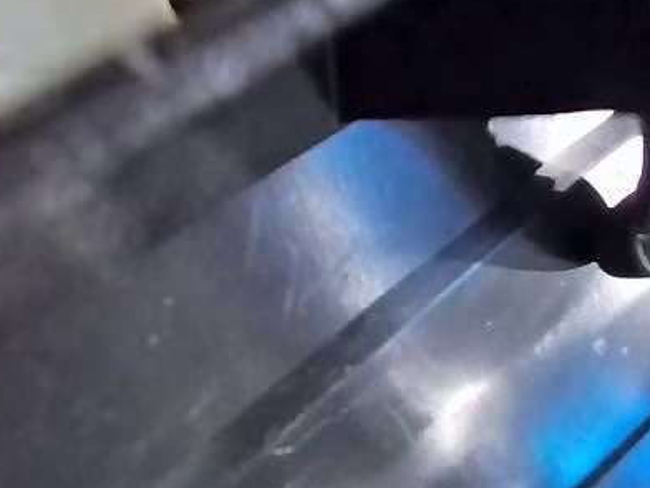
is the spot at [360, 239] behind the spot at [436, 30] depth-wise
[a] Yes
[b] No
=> a
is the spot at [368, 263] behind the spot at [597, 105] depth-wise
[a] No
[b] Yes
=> b
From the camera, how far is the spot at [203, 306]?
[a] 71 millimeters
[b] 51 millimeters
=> a
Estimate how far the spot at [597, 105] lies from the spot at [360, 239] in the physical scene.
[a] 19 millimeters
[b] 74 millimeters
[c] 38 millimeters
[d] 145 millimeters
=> c
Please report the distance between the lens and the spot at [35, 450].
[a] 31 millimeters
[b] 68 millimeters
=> b
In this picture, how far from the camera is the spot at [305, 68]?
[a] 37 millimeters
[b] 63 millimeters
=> b
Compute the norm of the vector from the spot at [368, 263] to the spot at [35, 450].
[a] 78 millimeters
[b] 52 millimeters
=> b
